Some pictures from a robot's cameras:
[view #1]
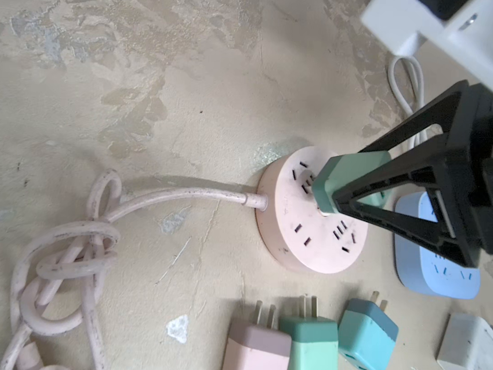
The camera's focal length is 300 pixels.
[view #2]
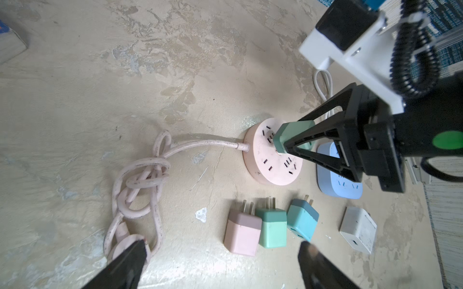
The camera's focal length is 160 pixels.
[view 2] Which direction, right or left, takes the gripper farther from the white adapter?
Left.
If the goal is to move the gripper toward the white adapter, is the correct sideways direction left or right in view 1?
Right.
